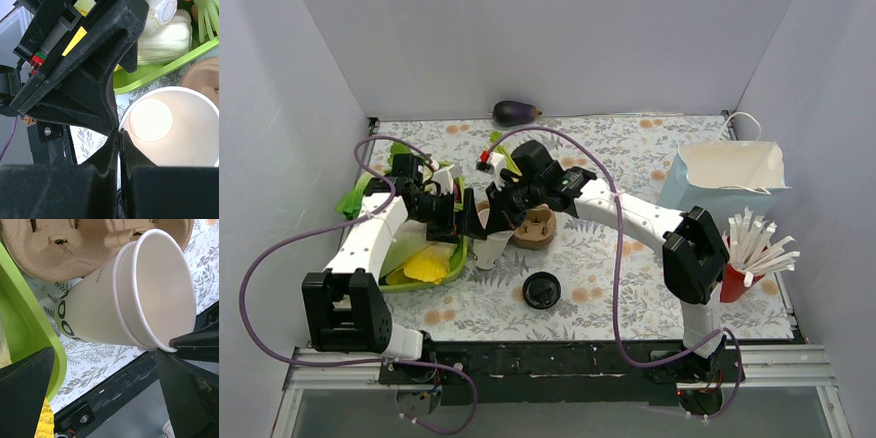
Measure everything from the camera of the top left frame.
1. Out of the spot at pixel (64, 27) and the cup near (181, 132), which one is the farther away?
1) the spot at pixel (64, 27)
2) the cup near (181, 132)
2
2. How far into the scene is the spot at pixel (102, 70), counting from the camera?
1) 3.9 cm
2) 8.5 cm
2
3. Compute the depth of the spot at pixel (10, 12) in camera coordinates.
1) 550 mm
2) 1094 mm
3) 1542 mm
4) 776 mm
1
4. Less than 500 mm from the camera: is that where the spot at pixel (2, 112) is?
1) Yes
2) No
1
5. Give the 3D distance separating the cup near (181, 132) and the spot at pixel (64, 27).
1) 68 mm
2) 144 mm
2
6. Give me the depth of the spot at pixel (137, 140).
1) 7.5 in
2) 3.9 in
1
